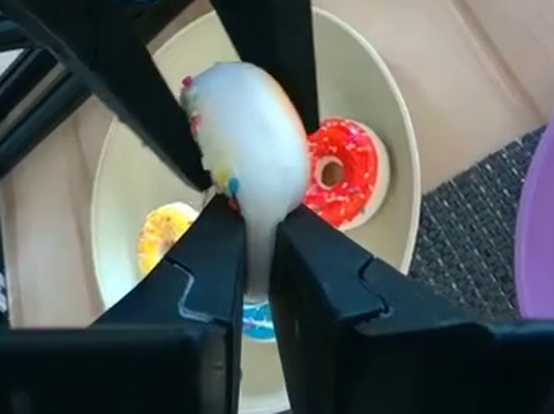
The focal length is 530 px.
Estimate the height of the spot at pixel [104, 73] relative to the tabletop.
16.3 centimeters

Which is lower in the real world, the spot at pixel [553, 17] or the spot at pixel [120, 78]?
the spot at pixel [553, 17]

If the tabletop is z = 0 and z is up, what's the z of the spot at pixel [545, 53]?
0.0 centimeters

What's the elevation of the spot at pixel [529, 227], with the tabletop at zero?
2.6 centimeters

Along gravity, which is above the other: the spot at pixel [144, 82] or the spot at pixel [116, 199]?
the spot at pixel [144, 82]

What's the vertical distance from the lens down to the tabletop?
22.1 centimeters

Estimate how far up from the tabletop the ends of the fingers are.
13.0 centimeters

